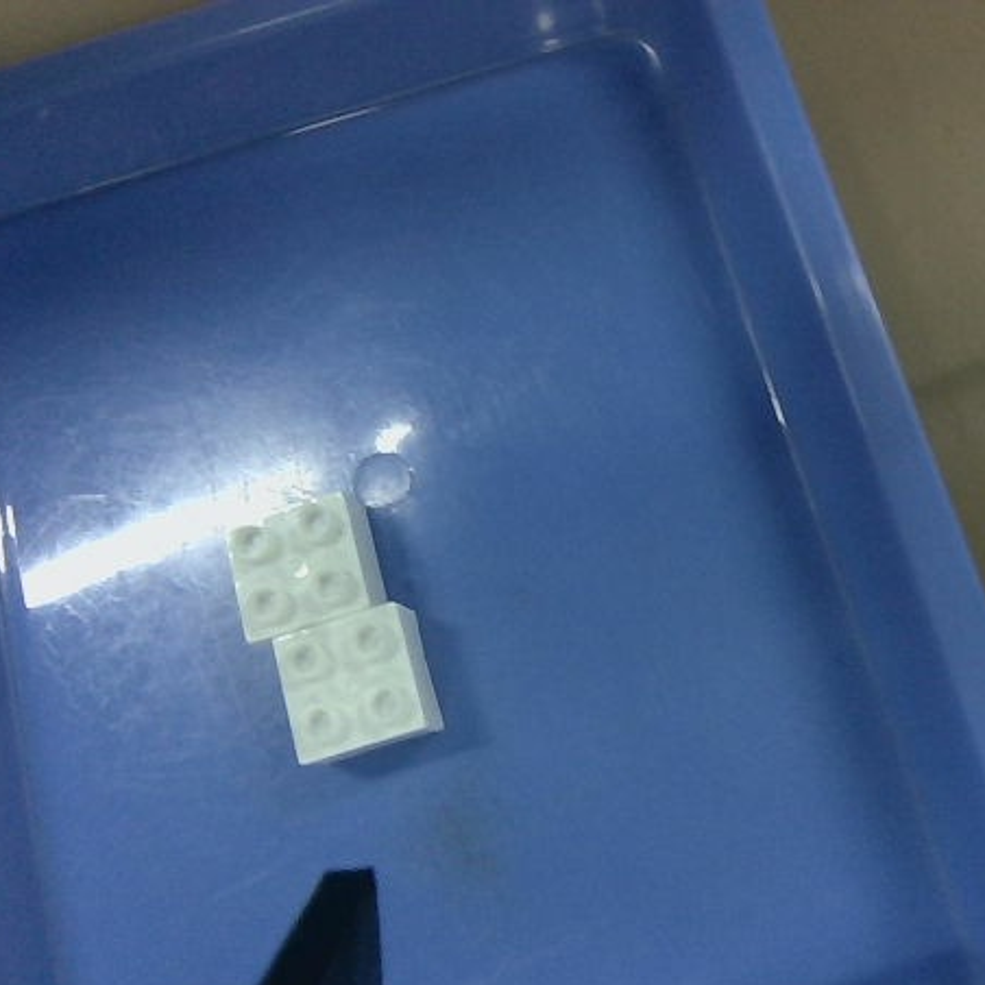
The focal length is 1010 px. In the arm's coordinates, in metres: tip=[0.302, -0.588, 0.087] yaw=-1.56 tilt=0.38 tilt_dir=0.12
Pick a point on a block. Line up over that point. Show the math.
Block: pixel (356, 685)
Where the gripper would land: (675, 865)
Offset right in the image ~ -0.076 m
Offset up in the image ~ 0.043 m
Image right, in the arm's axes = (cos(yaw), sin(yaw)) = (cos(-1.56), sin(-1.56)) = (0.011, -1.000)
Image up, in the arm's axes = (-sin(yaw), cos(yaw)) = (1.000, 0.011)
Move = offset right * image right + offset up * image up = -0.076 * (0.011, -1.000) + 0.043 * (1.000, 0.011) = (0.042, 0.076) m
New position = tip + move = (0.302, -0.588) + (0.042, 0.076) = (0.344, -0.512) m
Length of the move = sqrt(0.042**2 + 0.076**2) = 0.087 m
Lined up before the move (within 0.02 m)? 0.087 >= 0.02, so no
